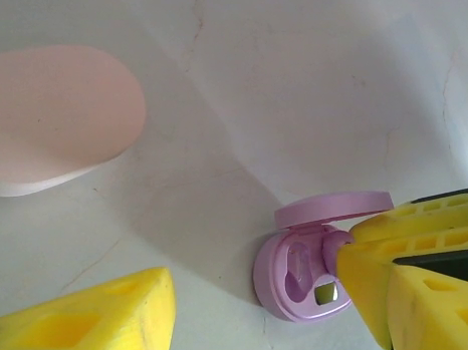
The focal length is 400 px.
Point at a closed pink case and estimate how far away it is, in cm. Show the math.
Location: (43, 114)
Edges: (36, 48), (55, 185)
Size in the image = sqrt((55 - 36)**2 + (185 - 48)**2) = 138 px
Physical size ~ 4.2 cm
Depth = focal length * physical size / size in the image = 400 * 4.2 / 138 = 12.2 cm
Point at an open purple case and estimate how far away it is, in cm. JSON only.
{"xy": [305, 274], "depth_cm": 17.4}
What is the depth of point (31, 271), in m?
0.121
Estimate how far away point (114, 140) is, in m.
0.126
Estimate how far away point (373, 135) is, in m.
0.281
